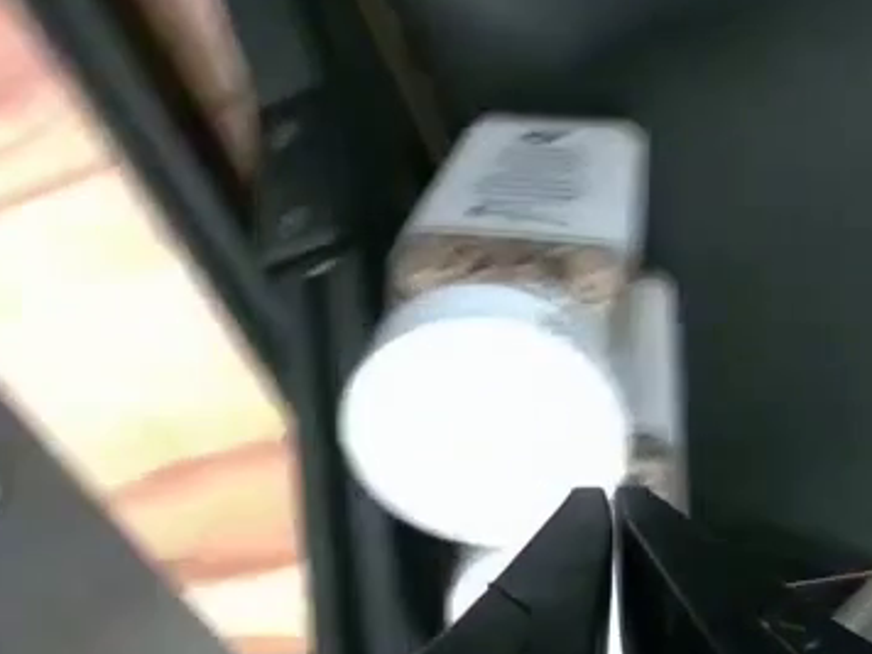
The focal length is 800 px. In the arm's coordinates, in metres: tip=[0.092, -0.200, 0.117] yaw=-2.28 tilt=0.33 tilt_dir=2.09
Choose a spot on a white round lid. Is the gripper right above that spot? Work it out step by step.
White round lid: pixel (486, 424)
Going straight down, the gripper lands at: (618, 414)
Gap right in the picture ~ -0.022 m
Gap up in the picture ~ -0.004 m
Picture right, in the arm's axes = (cos(yaw), sin(yaw)) = (cos(-2.28), sin(-2.28)) = (-0.651, -0.759)
Picture up, in the arm's axes = (-sin(yaw), cos(yaw)) = (0.759, -0.651)
Move = gap right * picture right + gap up * picture up = -0.022 * (-0.651, -0.759) + (-0.004) * (0.759, -0.651) = (0.011, 0.019) m
New position = tip + move = (0.092, -0.200) + (0.011, 0.019) = (0.103, -0.181) m
Distance to move = sqrt(0.011**2 + 0.019**2) = 0.022 m
Lined up (within 0.02 m)? 0.022 >= 0.02, so no
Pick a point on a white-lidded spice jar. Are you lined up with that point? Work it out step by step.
White-lidded spice jar: pixel (527, 216)
Going straight down, the gripper lands at: (618, 414)
Gap right in the picture ~ -0.019 m
Gap up in the picture ~ 0.015 m
Picture right, in the arm's axes = (cos(yaw), sin(yaw)) = (cos(-2.28), sin(-2.28)) = (-0.651, -0.759)
Picture up, in the arm's axes = (-sin(yaw), cos(yaw)) = (0.759, -0.651)
Move = gap right * picture right + gap up * picture up = -0.019 * (-0.651, -0.759) + 0.015 * (0.759, -0.651) = (0.024, 0.005) m
New position = tip + move = (0.092, -0.200) + (0.024, 0.005) = (0.116, -0.195) m
Distance to move = sqrt(0.024**2 + 0.005**2) = 0.025 m
Lined up (within 0.02 m)? 0.025 >= 0.02, so no
